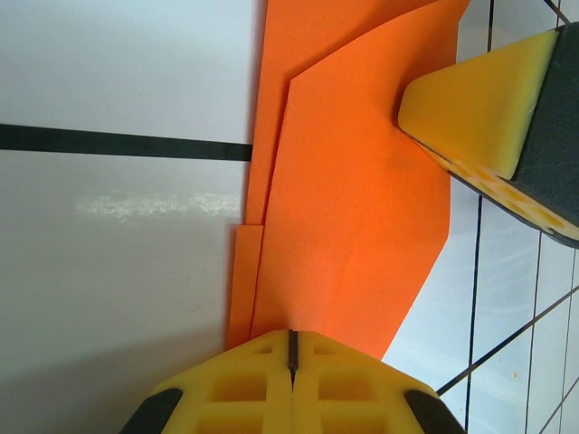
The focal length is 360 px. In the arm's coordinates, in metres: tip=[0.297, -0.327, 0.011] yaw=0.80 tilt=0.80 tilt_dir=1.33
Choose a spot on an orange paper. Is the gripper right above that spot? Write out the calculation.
Orange paper: pixel (356, 221)
Where the gripper would land: (283, 344)
Error right in the image ≈ 0.026 m
Error up in the image ≈ 0.032 m
Image right, in the arm's axes = (cos(yaw), sin(yaw)) = (cos(0.80), sin(0.80)) = (0.697, 0.717)
Image up, in the arm's axes = (-sin(yaw), cos(yaw)) = (-0.717, 0.697)
Move = error right * image right + error up * image up = 0.026 * (0.697, 0.717) + 0.032 * (-0.717, 0.697) = (-0.005, 0.041) m
New position = tip + move = (0.297, -0.327) + (-0.005, 0.041) = (0.292, -0.286) m
Length of the move = sqrt((-0.005)^2 + 0.041^2) = 0.041 m
Lined up (within 0.02 m)? 0.041 >= 0.02, so no
